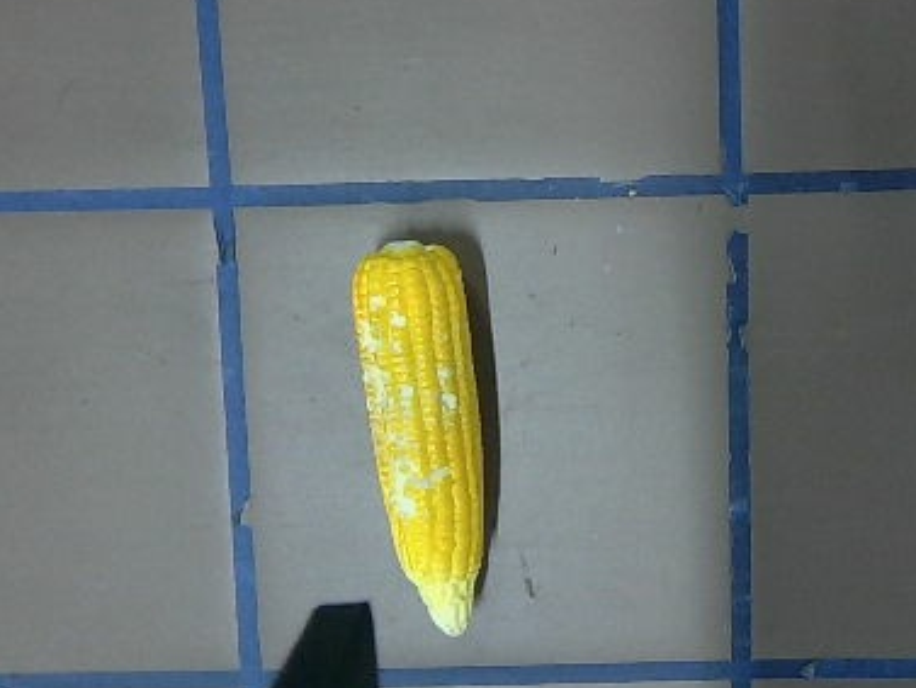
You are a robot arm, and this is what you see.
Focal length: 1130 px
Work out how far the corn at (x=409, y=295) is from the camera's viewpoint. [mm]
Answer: 488 mm.
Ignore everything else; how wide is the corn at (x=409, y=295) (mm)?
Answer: 46 mm.
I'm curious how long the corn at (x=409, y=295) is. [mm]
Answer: 185 mm.
